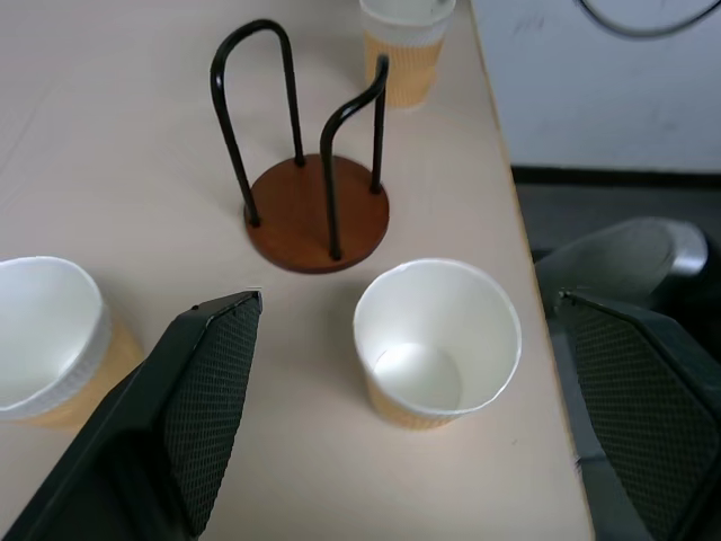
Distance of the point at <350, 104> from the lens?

The camera is 21.0 centimetres from the point at <350, 104>.

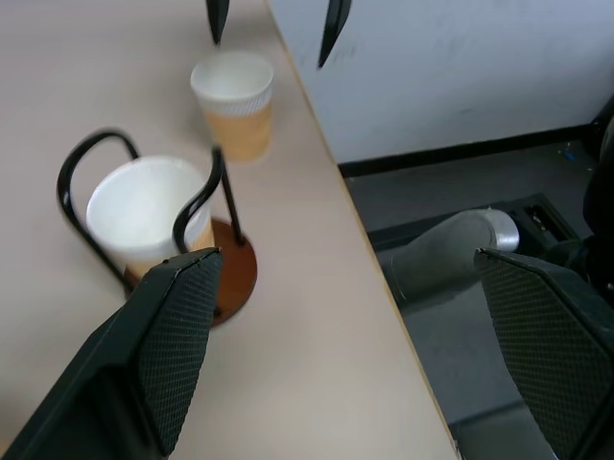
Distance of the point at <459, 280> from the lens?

The camera is 46.0 centimetres from the point at <459, 280>.

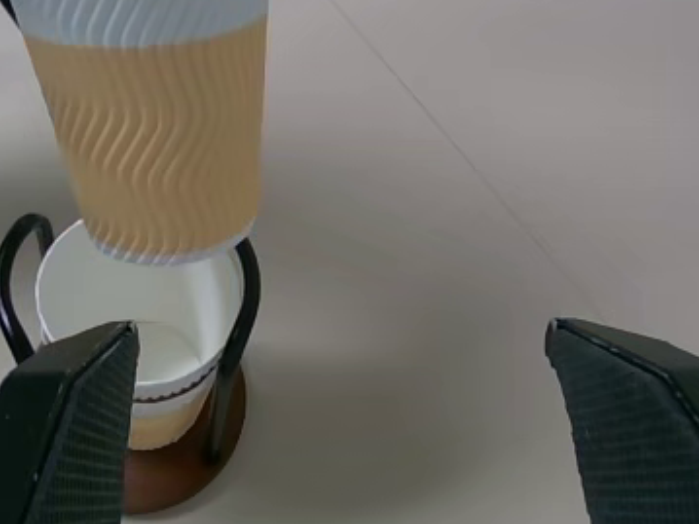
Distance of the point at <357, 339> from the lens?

The camera is 39.9 centimetres from the point at <357, 339>.

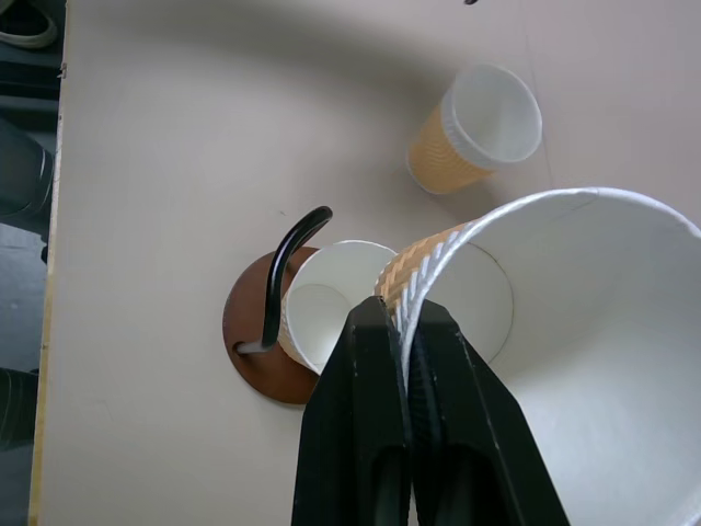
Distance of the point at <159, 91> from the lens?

The camera is 30.9 centimetres from the point at <159, 91>.

